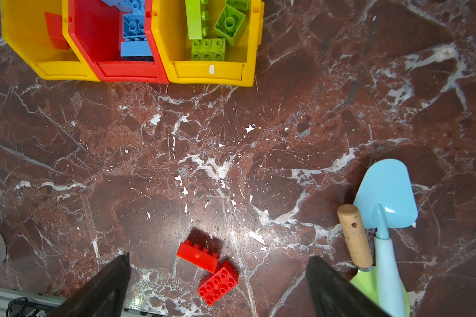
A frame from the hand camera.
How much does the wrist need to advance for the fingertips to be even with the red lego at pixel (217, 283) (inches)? roughly 4.3 inches
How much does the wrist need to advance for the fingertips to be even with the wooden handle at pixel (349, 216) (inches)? roughly 4.0 inches
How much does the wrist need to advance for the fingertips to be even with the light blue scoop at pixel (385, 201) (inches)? roughly 4.7 inches
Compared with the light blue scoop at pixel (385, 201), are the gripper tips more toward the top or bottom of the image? bottom
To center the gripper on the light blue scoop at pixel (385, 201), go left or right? right
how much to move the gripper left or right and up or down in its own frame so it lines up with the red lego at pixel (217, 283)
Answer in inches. 0.2 inches to the right / 7.8 inches down
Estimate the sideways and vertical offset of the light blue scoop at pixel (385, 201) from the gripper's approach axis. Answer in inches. 8.6 inches to the right / 2.3 inches down
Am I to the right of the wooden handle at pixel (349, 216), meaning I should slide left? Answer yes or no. no
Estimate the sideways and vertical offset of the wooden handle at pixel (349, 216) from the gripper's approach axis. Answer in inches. 6.4 inches to the right / 2.6 inches down
